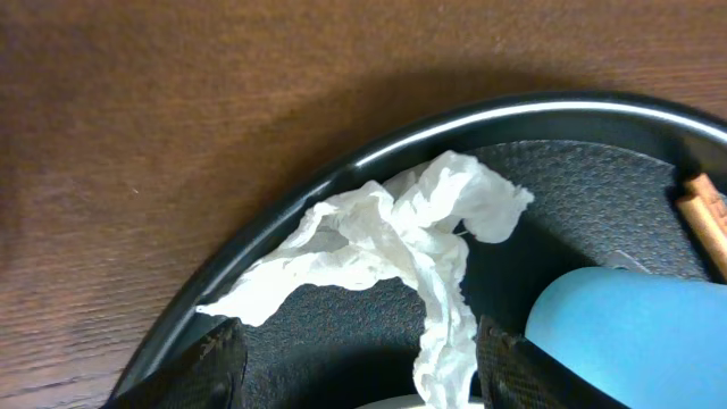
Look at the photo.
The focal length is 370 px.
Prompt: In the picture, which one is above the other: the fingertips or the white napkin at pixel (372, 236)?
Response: the white napkin at pixel (372, 236)

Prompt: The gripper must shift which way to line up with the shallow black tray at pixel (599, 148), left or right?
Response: right

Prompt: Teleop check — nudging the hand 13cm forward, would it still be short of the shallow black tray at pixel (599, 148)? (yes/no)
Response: no

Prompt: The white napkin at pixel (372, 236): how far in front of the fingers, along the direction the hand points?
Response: 26mm

